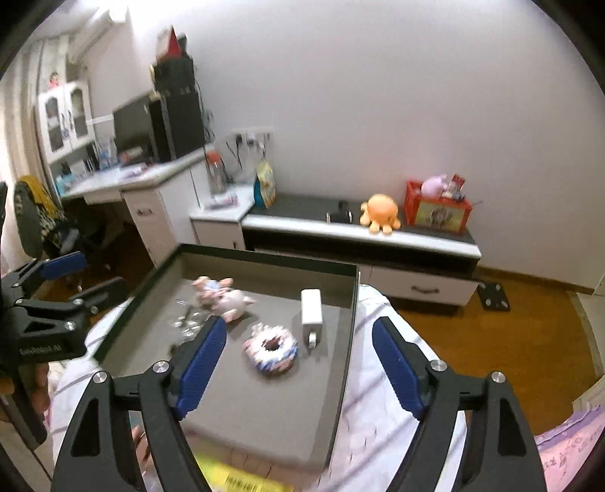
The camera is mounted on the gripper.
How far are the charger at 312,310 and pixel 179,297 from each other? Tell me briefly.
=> ~21.2 cm
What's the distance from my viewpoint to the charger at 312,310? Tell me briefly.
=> Somewhere near 25.4 cm.
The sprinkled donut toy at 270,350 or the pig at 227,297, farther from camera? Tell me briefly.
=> The farther one is the pig.
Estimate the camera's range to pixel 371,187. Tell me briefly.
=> 118.0 cm, roughly.
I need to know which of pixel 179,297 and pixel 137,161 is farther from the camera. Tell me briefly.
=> Pixel 137,161 is more distant.
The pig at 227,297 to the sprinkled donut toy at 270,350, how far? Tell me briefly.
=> They're about 8.5 cm apart.
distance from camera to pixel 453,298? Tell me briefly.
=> Estimated at 100.0 cm.
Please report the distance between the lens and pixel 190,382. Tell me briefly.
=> Around 7.1 cm.
